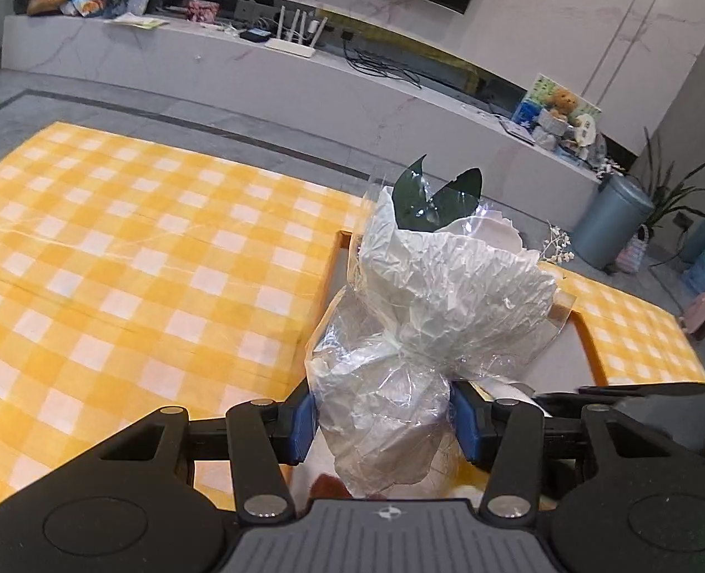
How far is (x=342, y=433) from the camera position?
0.126 metres

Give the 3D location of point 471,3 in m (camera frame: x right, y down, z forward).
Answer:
(0.478, -1.205, 1.411)

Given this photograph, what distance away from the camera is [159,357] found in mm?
296

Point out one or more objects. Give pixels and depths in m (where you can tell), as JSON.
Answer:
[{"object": "long white TV bench", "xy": [276, 60], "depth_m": 1.450}, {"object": "white paper-and-cellophane bouquet", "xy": [437, 305], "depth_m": 0.108}, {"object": "orange-rimmed box", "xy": [332, 271]}, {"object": "yellow-and-white checked tablecloth", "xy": [110, 271], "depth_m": 0.336}, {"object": "grey bin", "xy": [612, 221], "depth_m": 1.526}]

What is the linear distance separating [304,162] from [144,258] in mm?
1169

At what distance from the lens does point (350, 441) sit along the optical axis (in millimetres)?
125

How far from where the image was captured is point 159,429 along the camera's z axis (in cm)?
8.8

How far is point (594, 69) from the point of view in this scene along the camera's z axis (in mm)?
1496

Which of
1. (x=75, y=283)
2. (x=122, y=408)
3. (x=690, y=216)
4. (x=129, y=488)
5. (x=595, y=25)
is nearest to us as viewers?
(x=129, y=488)

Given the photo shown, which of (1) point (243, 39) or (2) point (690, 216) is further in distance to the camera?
(2) point (690, 216)

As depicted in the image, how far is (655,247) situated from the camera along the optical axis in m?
2.087

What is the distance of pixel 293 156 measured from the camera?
1.461 m

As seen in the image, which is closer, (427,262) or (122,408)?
(427,262)

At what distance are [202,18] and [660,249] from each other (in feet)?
9.459

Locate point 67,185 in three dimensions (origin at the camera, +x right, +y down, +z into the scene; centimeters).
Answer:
(-33.9, -11.7, 39.5)

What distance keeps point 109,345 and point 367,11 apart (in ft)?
5.669

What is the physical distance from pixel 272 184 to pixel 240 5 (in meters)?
1.539

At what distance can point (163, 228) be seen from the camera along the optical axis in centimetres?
39.9
